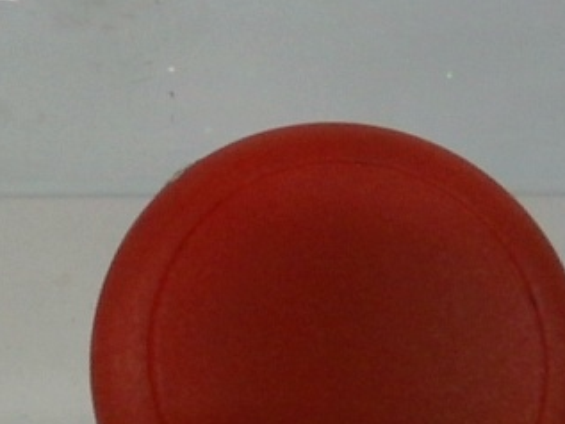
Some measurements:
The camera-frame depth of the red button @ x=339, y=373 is 6.1 cm.
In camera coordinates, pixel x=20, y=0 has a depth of 48.6 cm.
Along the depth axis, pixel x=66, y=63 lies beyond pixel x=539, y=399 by 43.8 cm.
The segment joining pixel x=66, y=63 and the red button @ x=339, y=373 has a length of 48.2 cm.
